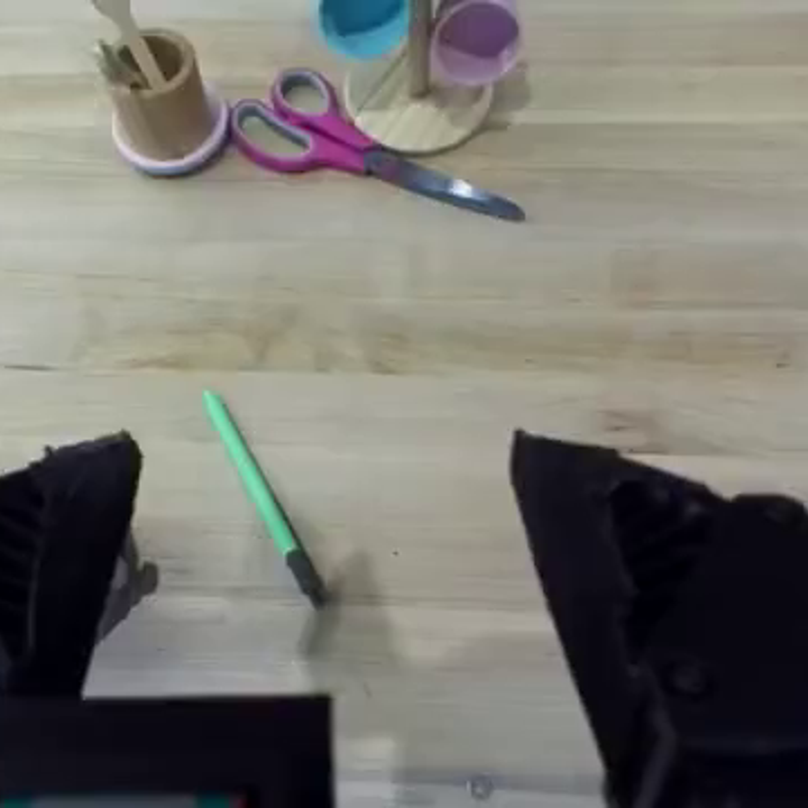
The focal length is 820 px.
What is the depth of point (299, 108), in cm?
56.2
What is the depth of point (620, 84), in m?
0.550
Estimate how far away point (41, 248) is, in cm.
54.7
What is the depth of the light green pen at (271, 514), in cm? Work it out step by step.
Physical size ≈ 14.5 cm
Edges: (204, 392), (322, 606)
Size in pixels = √((322 − 204)² + (606 − 392)²) = 244 px
Depth = focal length × physical size / size in pixels = 820 × 14.5 / 244 = 48.7 cm
